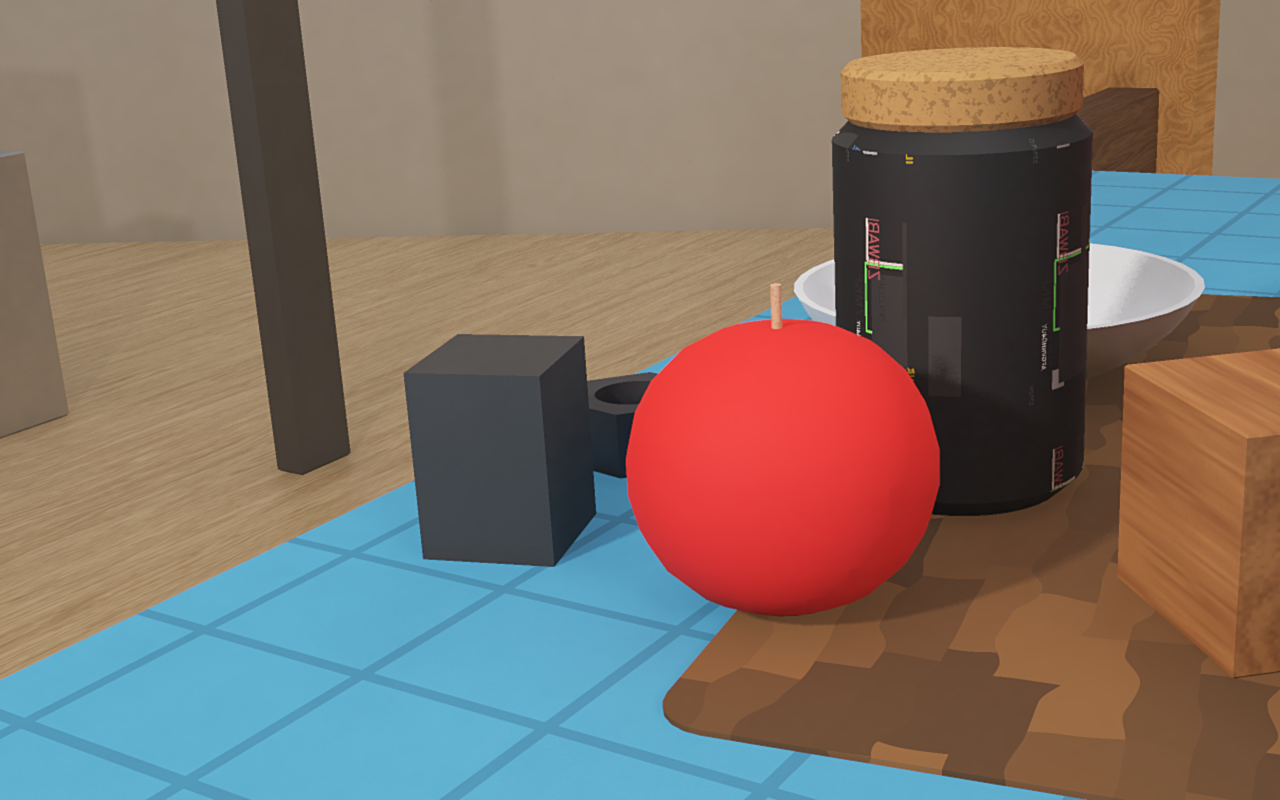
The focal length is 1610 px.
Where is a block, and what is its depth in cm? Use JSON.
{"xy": [501, 448], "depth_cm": 41.7}
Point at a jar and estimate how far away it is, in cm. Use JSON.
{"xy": [973, 256], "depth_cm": 40.9}
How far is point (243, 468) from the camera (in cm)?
249.1
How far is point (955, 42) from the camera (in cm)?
245.8
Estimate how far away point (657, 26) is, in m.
3.907
